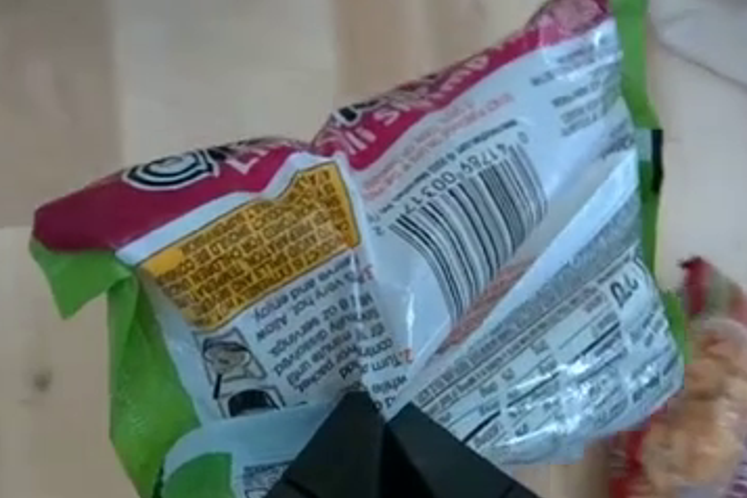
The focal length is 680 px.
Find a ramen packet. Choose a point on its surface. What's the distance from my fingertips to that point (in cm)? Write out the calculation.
Where the fingertips would meet: pixel (382, 424), depth ≈ 10.9 cm
Ramen packet: pixel (396, 260), depth ≈ 10.7 cm
Ahead = object depth − fingertip depth = 10.7 − 10.9 = -0.2 cm
Right of the fingertips ≈ 0.2 cm
Down from the fingertips ≈ -2.6 cm
Straight-line distance = √(ahead² + right² + down²) = √((-0.2)² + 0.2² + (-2.6)²) = 2.6 cm
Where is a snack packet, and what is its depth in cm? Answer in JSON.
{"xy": [714, 484], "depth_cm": 30.4}
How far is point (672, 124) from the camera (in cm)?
37.0
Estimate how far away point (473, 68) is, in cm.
12.0
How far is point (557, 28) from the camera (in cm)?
12.7
